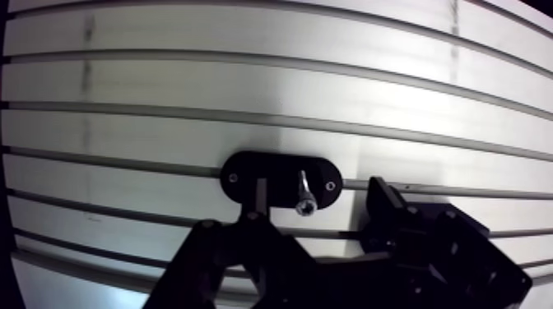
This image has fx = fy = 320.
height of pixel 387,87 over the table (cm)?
It's 0.0 cm up.
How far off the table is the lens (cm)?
It's 26.4 cm up.
